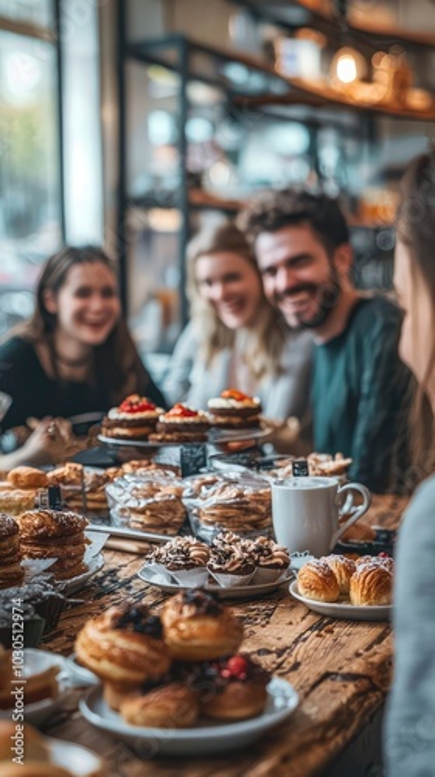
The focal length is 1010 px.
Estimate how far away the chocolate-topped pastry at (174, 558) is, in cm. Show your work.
Edges: (146, 561), (209, 550)
True span ≈ 10.0 cm
Span in the image = √((209 − 146)² + (561 − 550)²) = 64 px
Depth = focal length × true span ÷ span in the image = 1010 × 10.0 ÷ 64 = 157.8 cm
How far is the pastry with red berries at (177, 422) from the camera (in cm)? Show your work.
Edges: (157, 422), (211, 424)
True span ≈ 11.6 cm
Span in the image = √((211 − 157)² + (424 − 422)²) = 54 px
Depth = focal length × true span ÷ span in the image = 1010 × 11.6 ÷ 54 = 217.0 cm
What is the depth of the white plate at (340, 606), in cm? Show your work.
Edges: (288, 590), (391, 617)
True span ≈ 15.6 cm
Span in the image = √((391 − 288)² + (617 − 590)²) = 106 px
Depth = focal length × true span ÷ span in the image = 1010 × 15.6 ÷ 106 = 148.6 cm
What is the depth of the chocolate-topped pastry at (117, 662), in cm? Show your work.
Edges: (86, 668), (159, 616)
True span ≈ 9.9 cm
Span in the image = √((159 − 86)² + (668 − 616)²) = 90 px
Depth = focal length × true span ÷ span in the image = 1010 × 9.9 ÷ 90 = 111.1 cm
